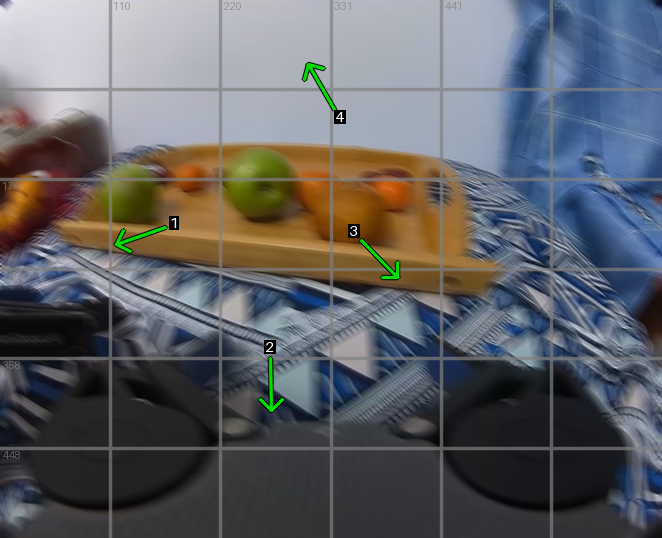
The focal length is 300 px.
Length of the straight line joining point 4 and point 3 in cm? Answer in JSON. {"result_cm": 49.5}
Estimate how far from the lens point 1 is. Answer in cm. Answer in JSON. {"result_cm": 21.1}
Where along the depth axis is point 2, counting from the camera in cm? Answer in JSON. {"result_cm": 12.9}
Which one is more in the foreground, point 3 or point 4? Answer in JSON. {"result": "point 3"}
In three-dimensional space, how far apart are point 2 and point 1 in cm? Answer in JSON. {"result_cm": 18.8}
